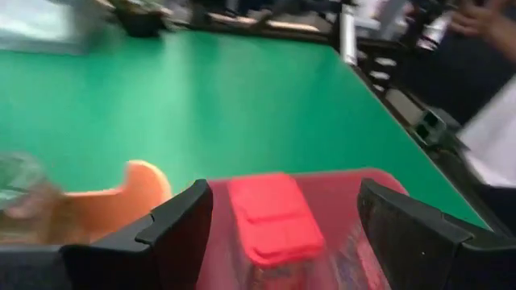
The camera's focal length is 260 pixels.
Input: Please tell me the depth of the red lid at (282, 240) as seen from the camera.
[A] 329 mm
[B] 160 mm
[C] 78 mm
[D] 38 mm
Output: B
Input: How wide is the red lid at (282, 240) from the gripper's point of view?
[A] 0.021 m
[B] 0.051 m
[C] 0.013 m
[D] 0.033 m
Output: B
